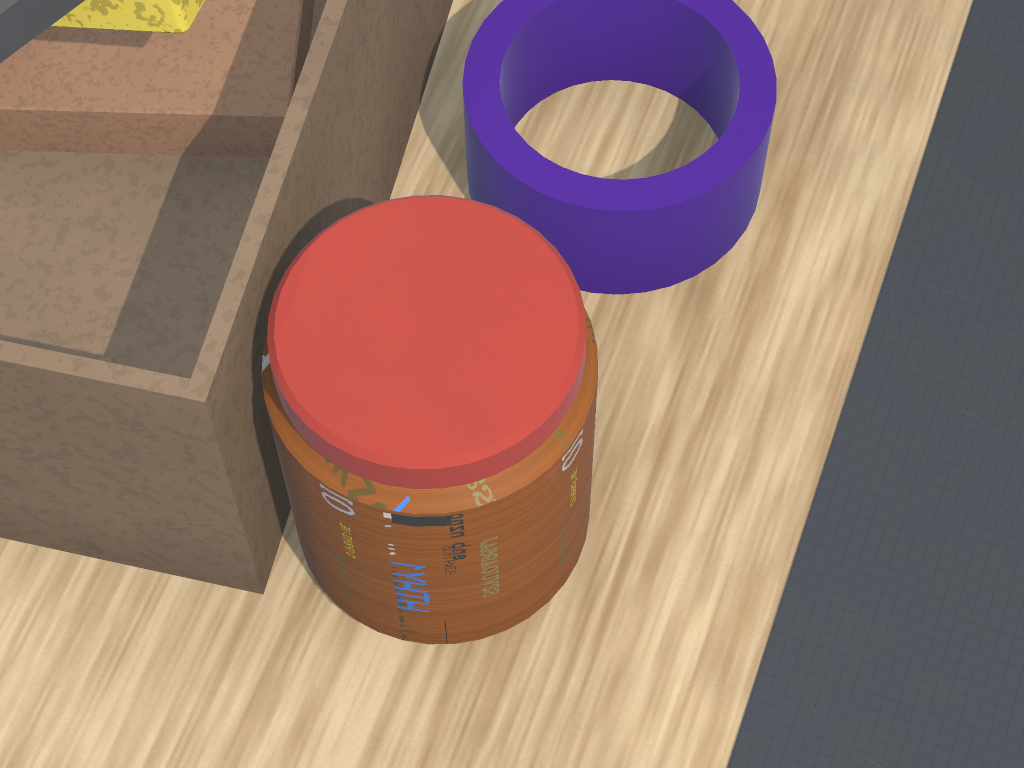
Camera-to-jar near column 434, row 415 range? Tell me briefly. Depth: 19.0 inches.
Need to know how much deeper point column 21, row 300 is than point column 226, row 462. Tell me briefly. Close to 4.8 inches.
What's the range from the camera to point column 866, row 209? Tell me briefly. 25.6 inches from the camera.
